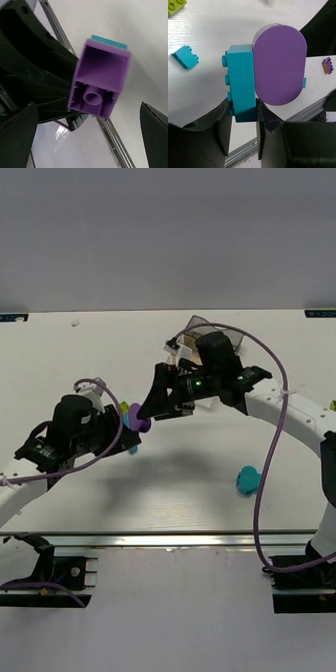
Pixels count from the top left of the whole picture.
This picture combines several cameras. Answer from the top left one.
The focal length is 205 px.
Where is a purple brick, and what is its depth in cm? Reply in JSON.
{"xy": [99, 79], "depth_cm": 13.4}
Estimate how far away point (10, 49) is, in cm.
16.5
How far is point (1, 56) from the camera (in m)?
0.157
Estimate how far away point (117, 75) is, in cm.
13.8
